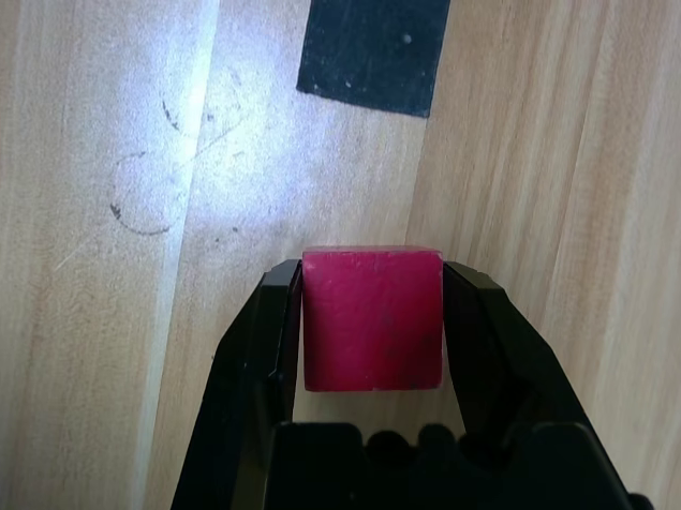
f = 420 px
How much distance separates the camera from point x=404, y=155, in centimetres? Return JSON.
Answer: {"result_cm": 15.6}
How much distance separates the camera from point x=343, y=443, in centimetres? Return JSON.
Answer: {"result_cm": 5.9}
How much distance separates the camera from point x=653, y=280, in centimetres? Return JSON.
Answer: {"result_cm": 15.6}
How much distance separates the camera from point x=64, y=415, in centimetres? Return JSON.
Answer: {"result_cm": 15.2}
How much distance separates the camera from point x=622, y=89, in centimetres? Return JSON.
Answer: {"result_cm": 15.5}
